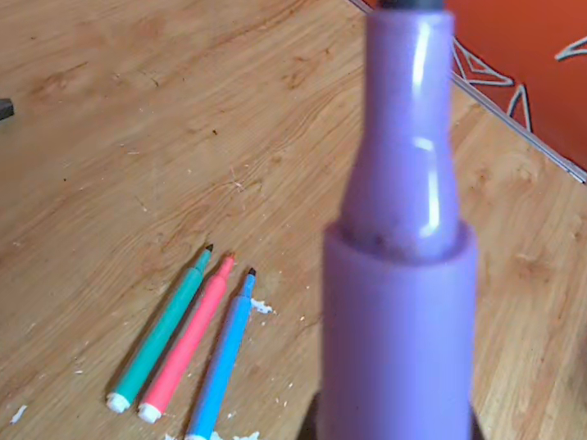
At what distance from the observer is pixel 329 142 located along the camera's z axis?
565 millimetres

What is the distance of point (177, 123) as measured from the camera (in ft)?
1.742

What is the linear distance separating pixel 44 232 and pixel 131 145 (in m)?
0.097

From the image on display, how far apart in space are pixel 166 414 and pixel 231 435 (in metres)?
0.046

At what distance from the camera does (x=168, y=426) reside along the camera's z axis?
16.14 inches

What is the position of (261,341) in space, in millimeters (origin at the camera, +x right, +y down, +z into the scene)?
(-20, 81, 450)

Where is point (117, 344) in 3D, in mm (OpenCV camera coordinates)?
(-117, 75, 427)

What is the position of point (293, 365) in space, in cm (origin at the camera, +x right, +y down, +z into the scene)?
(0.5, 9.7, 44.7)

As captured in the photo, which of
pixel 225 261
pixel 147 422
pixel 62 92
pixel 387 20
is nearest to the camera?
pixel 387 20

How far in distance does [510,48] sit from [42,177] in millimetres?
551

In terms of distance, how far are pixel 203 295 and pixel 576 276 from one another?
37.2 cm

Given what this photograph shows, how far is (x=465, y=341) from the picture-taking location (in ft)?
0.184

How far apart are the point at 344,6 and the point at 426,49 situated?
0.688 m

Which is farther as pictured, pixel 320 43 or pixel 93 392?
pixel 320 43

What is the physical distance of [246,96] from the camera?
1.863 ft

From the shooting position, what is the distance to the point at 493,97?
732 millimetres

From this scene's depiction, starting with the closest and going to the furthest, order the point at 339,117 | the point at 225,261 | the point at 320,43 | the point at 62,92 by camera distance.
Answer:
the point at 225,261, the point at 62,92, the point at 339,117, the point at 320,43

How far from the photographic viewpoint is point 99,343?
0.425 m

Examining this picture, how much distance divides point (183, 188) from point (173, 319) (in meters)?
0.113

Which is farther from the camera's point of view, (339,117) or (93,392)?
(339,117)

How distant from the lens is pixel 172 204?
0.490 meters

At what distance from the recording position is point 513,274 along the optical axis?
536 millimetres

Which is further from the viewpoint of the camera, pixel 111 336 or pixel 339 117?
pixel 339 117
